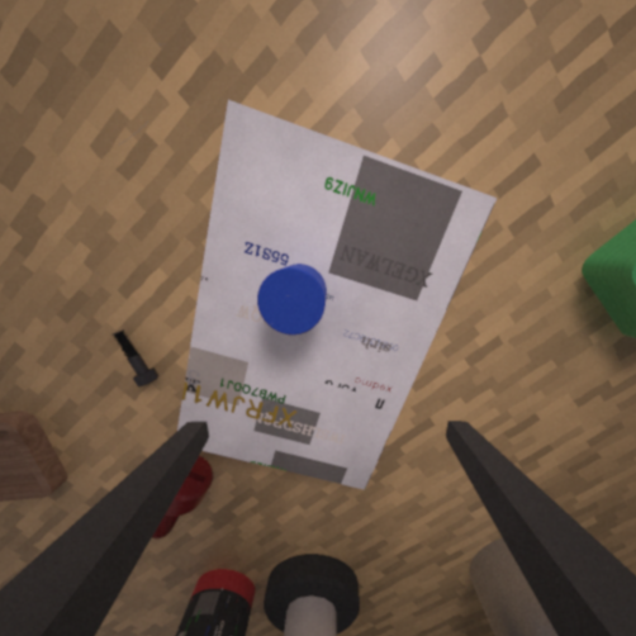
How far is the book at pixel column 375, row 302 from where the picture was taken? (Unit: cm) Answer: around 14.9 centimetres
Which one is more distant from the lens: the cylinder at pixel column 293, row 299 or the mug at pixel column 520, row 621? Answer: the mug
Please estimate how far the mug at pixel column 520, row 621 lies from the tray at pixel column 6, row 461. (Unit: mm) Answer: around 415 millimetres
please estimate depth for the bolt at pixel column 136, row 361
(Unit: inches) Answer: around 7.0 inches
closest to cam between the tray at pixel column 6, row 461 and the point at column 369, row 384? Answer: the point at column 369, row 384
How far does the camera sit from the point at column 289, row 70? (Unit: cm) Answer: around 14.1 centimetres
